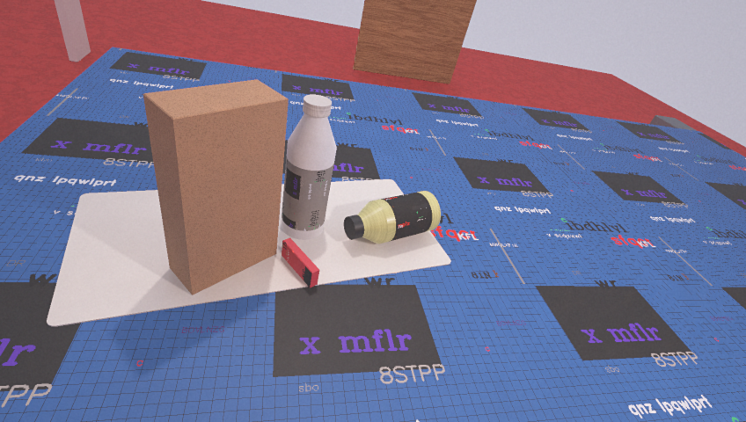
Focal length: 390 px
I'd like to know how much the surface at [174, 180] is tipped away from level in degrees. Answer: 90 deg
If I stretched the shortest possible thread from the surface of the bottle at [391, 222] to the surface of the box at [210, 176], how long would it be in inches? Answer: 3.5 inches
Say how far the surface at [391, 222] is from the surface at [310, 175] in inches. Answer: 4.7 inches
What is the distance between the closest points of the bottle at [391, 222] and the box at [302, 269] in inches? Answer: 2.7 inches
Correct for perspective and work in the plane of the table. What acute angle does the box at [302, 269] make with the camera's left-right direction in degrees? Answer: 48 deg
